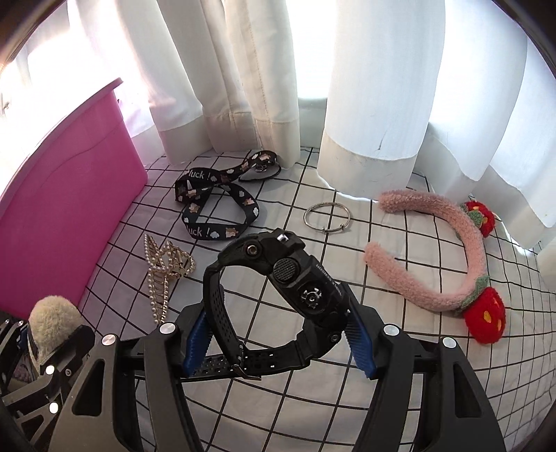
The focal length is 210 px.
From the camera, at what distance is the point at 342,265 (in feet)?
0.684

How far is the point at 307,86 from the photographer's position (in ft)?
0.769

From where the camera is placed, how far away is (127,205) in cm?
27.5

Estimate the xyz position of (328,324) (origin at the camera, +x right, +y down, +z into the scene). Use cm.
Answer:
(2.2, 3.8, 8.7)

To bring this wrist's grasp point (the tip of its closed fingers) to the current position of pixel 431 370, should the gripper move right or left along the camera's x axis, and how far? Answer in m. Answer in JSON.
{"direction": "right", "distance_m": 0.058}

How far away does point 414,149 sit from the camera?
0.603 feet

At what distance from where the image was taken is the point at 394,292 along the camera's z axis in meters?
0.187

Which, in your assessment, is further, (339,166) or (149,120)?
(149,120)

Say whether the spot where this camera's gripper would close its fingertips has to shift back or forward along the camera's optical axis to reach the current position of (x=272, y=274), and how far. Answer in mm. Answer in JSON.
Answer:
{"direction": "back", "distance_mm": 52}

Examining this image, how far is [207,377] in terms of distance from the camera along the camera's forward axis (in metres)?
0.098

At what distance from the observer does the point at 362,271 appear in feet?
0.665

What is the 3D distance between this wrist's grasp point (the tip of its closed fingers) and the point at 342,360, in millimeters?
94

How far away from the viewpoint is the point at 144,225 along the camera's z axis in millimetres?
260

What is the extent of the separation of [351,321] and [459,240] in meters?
0.238

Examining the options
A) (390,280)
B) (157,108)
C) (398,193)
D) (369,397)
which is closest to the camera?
(369,397)

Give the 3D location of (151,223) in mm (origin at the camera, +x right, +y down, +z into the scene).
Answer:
(-178, -19, 260)

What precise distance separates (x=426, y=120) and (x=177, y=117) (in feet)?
1.088

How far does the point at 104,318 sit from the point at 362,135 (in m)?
0.358

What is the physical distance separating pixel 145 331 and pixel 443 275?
13.18 inches

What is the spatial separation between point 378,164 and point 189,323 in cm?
21.4

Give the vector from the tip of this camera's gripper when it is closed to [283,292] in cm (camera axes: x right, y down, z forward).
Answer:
(0.1, -1.6, -5.2)

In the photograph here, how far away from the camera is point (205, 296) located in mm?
88

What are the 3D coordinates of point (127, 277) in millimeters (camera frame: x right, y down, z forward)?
(-191, 51, 216)

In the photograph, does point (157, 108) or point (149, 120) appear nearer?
point (157, 108)

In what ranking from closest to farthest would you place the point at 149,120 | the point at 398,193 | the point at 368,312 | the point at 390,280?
1. the point at 368,312
2. the point at 390,280
3. the point at 398,193
4. the point at 149,120

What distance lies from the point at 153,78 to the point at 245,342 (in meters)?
0.351

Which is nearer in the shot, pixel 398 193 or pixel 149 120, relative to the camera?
pixel 398 193
